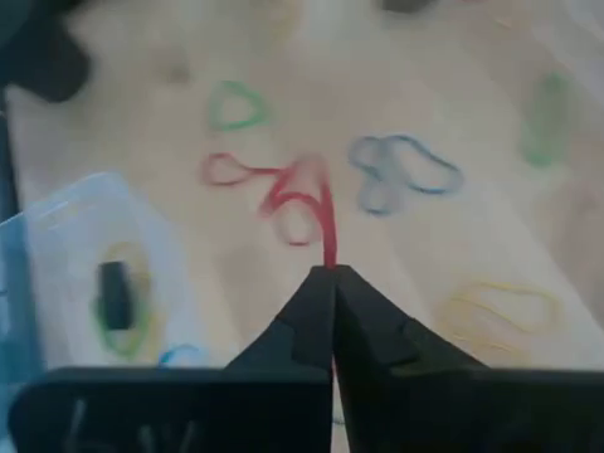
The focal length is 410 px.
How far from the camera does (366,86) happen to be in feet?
1.228

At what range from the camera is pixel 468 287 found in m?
0.297

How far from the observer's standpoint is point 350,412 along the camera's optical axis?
0.273 feet

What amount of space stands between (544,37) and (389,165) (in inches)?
6.69

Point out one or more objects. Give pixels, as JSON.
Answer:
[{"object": "red rubber band", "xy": [302, 206]}]

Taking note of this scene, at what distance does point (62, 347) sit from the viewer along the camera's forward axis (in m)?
0.361

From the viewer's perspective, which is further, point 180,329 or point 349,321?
point 180,329

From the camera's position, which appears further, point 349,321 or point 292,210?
point 292,210

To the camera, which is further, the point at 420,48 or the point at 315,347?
the point at 420,48

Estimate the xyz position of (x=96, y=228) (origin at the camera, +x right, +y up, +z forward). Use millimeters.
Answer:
(-202, -2, 395)

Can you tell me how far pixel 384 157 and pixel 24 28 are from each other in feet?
1.180

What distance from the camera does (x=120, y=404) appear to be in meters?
0.034

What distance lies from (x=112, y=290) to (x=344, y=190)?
211 millimetres

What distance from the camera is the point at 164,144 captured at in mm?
409

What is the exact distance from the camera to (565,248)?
0.291 metres

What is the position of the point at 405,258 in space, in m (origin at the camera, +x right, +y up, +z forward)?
(0.079, -0.024, 0.315)

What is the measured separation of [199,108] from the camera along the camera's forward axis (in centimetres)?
41.3

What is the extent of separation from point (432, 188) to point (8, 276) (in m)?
0.408
